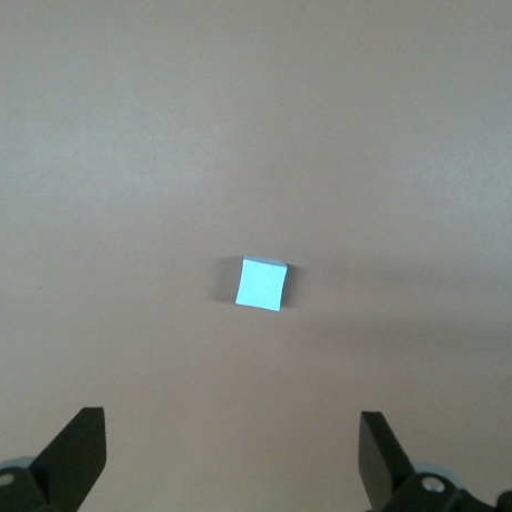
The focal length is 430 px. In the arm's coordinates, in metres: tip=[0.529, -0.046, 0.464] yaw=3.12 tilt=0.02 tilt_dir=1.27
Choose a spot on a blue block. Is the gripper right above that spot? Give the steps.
Blue block: at (263, 285)
Where the gripper would land: (254, 286)
Gap right in the image ≈ 0.012 m
Gap up in the image ≈ 0.001 m
Image right, in the arm's axes = (cos(yaw), sin(yaw)) = (cos(3.12), sin(3.12)) = (-1.000, 0.022)
Image up, in the arm's axes = (-sin(yaw), cos(yaw)) = (-0.022, -1.000)
Move = gap right × image right + gap up × image up = 0.012 × (-1.000, 0.022) + 0.001 × (-0.022, -1.000) = (-0.012, -0.001) m
New position = tip + move = (0.529, -0.046) + (-0.012, -0.001) = (0.517, -0.047) m
Length of the move = √((-0.012)² + (-0.001)²) = 0.012 m
Lined up (within 0.02 m)? 0.012 < 0.02, so yes
